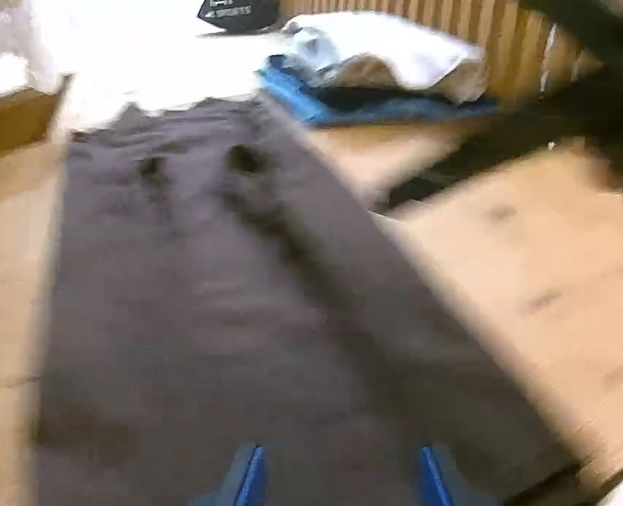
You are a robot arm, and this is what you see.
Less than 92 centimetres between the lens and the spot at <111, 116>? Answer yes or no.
Yes
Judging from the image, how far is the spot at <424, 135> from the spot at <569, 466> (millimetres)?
It's about 431 millimetres.
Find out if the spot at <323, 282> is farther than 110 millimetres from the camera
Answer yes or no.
Yes
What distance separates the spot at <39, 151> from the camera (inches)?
The spot at <39, 151> sits about 20.2 inches away.
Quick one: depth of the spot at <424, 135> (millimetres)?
Close to 529 millimetres.
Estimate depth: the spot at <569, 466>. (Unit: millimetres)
176 millimetres, roughly.
